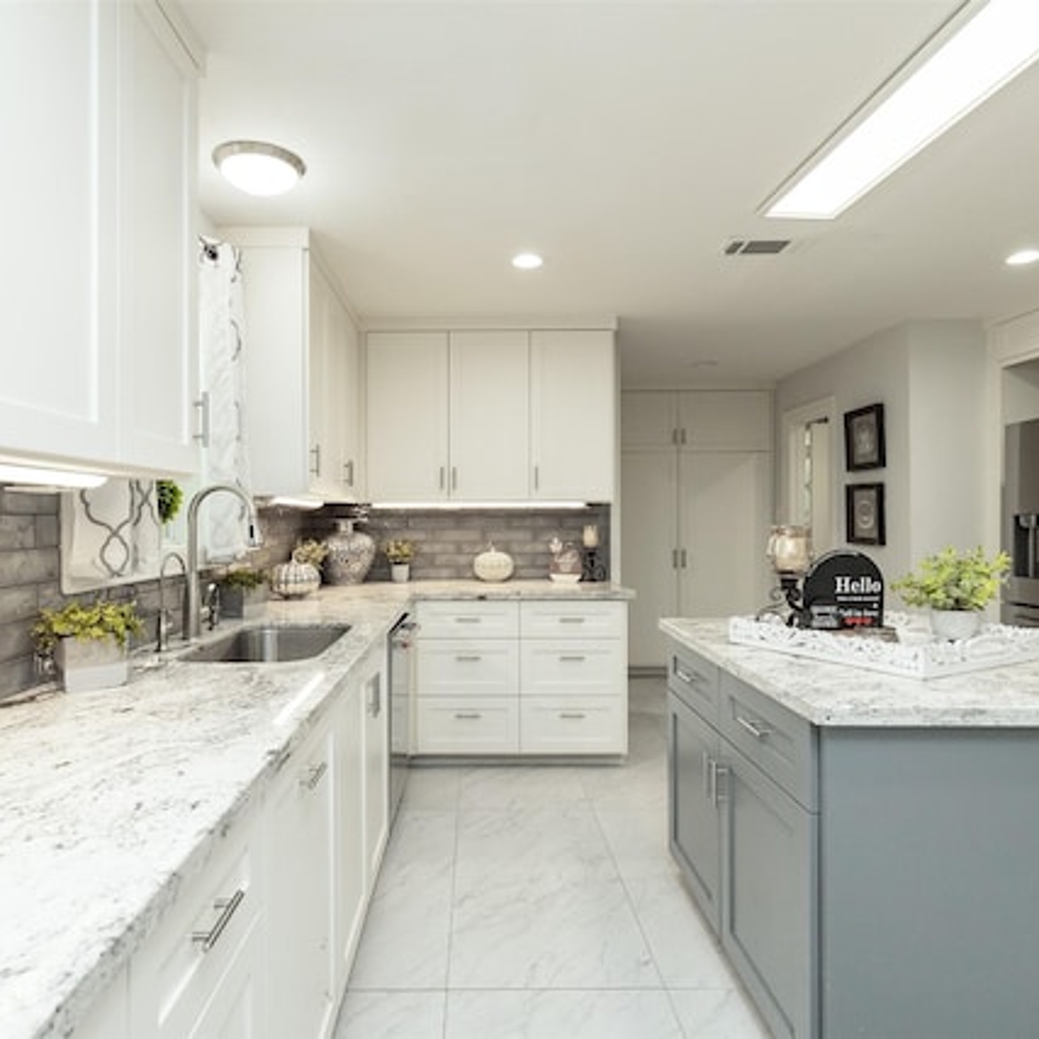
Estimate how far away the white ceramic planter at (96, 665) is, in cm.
155.3
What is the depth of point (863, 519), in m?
4.660
